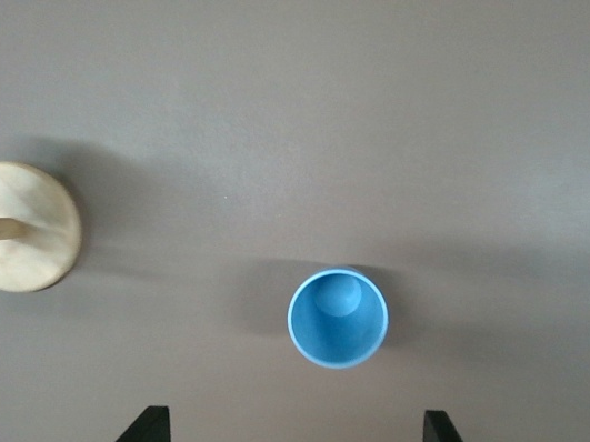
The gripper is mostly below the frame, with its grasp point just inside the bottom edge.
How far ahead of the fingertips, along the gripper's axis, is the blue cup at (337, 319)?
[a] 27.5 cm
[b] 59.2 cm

a

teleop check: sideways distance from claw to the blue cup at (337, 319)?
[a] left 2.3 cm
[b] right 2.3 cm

b

